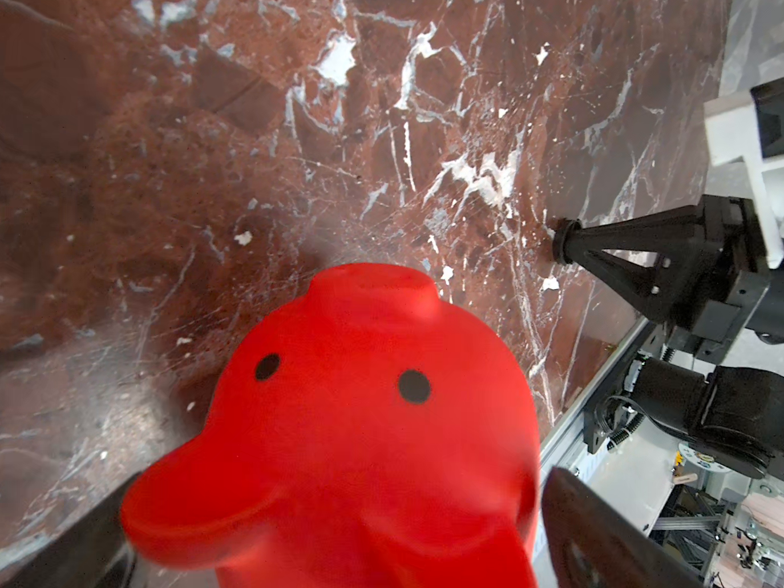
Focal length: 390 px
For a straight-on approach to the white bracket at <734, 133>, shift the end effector 20.8 centimetres right and 5.8 centimetres up.
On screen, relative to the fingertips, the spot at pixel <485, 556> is lower.
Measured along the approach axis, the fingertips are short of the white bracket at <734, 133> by 15.3 centimetres.
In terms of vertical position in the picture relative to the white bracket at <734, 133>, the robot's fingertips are further down.
